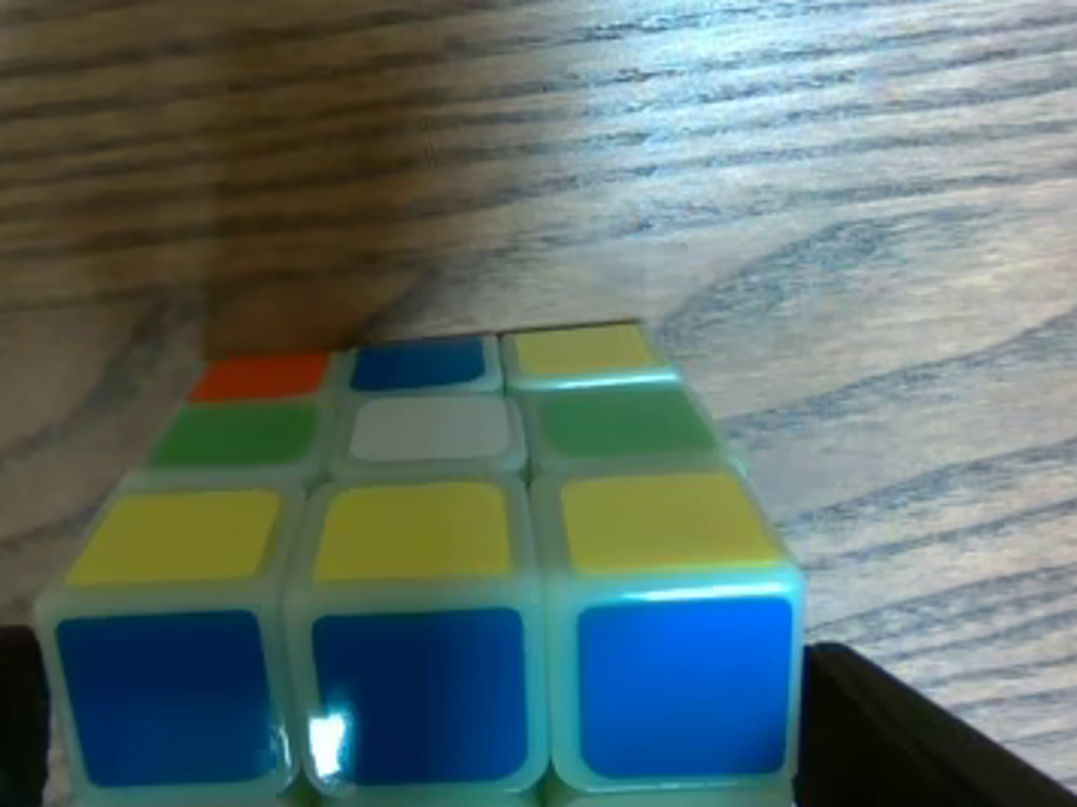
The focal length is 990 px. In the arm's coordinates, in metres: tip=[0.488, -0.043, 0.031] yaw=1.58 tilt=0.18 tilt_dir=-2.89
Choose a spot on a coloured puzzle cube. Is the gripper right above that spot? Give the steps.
Coloured puzzle cube: pixel (423, 584)
Going straight down, the gripper lands at: (415, 675)
Error right in the image ≈ 0.001 m
Error up in the image ≈ 0.022 m
Image right, in the arm's axes = (cos(yaw), sin(yaw)) = (cos(1.58), sin(1.58)) = (-0.009, 1.000)
Image up, in the arm's axes = (-sin(yaw), cos(yaw)) = (-1.000, -0.009)
Move = error right * image right + error up * image up = 0.001 * (-0.009, 1.000) + 0.022 * (-1.000, -0.009) = (-0.022, 0.001) m
New position = tip + move = (0.488, -0.043) + (-0.022, 0.001) = (0.466, -0.042) m
Length of the move = sqrt((-0.022)^2 + 0.001^2) = 0.022 m
Lined up (within 0.02 m)? 0.022 >= 0.02, so no
